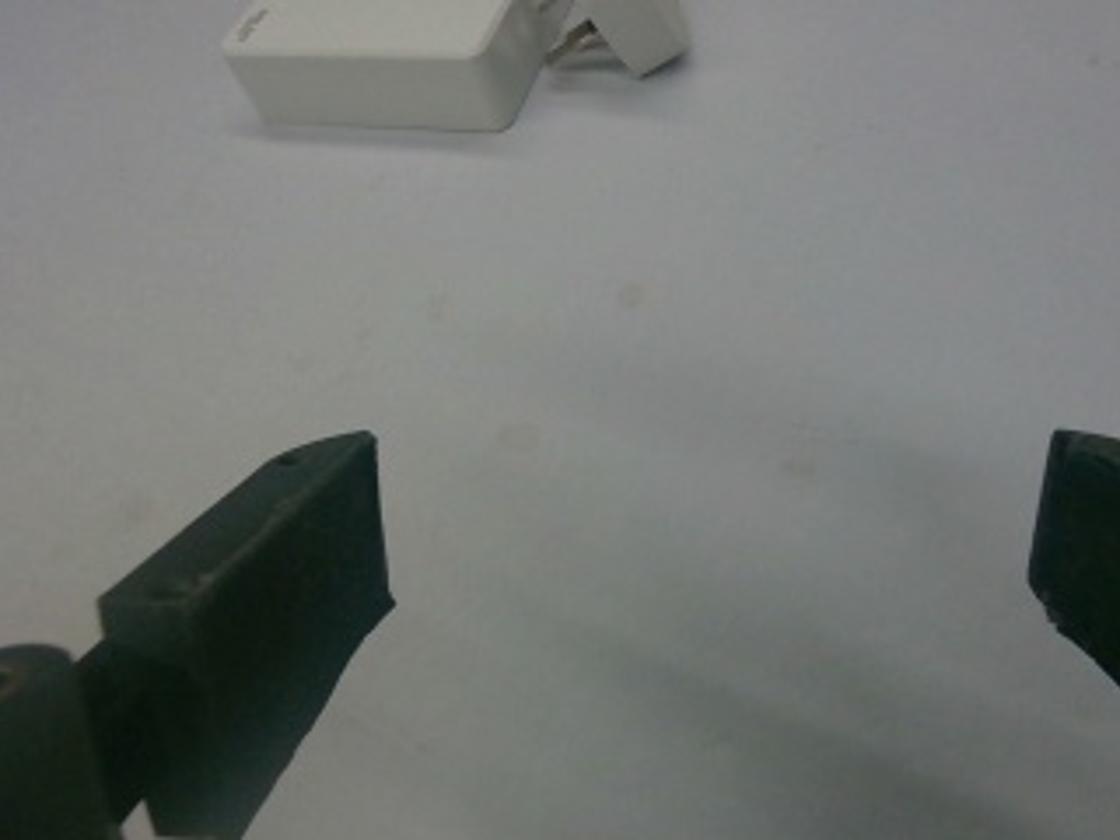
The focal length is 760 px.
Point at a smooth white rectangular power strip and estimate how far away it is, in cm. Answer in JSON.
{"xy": [341, 61], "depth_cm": 21.0}
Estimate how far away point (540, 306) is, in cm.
18.0
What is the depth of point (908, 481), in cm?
14.3
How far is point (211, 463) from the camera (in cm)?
17.2
